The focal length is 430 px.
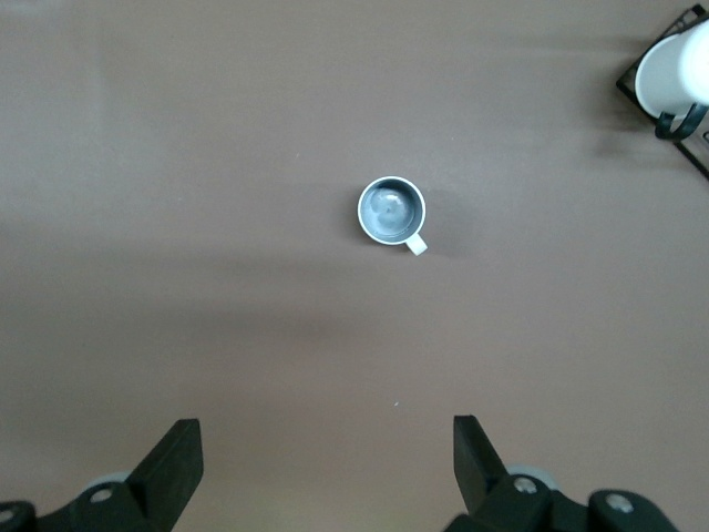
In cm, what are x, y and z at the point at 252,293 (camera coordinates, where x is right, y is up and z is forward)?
(-15.7, -3.8, 64.1)

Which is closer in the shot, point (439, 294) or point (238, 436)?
point (439, 294)

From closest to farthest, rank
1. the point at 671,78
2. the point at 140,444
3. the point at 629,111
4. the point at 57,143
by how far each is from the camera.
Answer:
the point at 671,78 → the point at 629,111 → the point at 57,143 → the point at 140,444

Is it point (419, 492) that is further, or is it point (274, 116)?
point (419, 492)

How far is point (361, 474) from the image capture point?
672 millimetres

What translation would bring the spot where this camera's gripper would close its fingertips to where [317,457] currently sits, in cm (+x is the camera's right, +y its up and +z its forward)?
(-5.2, -23.8, 50.8)

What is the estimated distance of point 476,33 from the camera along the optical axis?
574mm

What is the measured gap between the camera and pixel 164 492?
0.397 feet

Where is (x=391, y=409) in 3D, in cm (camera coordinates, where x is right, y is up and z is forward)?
(5.2, -21.7, 65.5)

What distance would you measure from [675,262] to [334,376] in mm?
518

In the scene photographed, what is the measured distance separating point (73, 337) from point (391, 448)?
52.7cm

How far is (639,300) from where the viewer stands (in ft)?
2.003

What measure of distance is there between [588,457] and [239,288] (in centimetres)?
58.8

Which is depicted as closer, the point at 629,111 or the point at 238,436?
the point at 629,111

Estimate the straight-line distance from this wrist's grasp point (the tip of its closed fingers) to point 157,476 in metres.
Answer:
0.064

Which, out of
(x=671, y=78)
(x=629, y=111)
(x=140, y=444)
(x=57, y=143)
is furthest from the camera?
(x=140, y=444)

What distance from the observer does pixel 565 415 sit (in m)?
0.640

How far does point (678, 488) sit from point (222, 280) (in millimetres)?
759

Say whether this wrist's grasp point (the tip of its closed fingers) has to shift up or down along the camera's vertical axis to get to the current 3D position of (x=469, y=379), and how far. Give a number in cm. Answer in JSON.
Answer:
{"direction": "down", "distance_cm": 10.8}

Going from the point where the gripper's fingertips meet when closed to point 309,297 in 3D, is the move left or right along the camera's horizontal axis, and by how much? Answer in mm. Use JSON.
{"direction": "left", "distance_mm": 60}

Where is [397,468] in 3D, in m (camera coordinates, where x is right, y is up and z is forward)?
(0.062, -0.314, 0.667)

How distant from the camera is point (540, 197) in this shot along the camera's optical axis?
599 mm

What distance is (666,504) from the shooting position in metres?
0.651

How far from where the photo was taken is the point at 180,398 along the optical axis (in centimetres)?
67.2

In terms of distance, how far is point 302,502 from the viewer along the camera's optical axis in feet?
2.247

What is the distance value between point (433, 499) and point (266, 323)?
38.3 cm

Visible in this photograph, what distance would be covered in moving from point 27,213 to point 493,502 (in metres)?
0.773
